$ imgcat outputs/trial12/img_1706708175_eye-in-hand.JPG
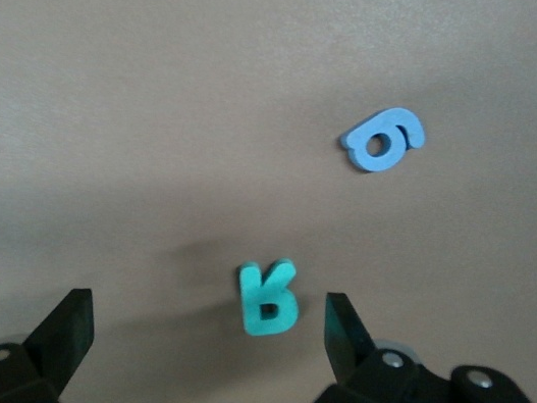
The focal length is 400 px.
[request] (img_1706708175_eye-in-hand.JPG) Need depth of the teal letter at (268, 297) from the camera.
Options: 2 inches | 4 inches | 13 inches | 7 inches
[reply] 7 inches
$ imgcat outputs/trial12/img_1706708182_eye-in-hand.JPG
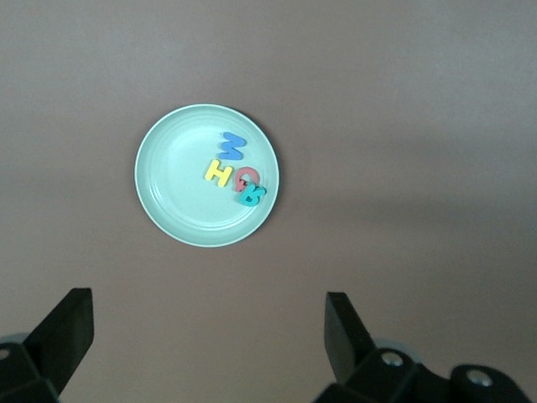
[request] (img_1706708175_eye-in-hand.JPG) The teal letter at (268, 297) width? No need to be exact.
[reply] 1 inch
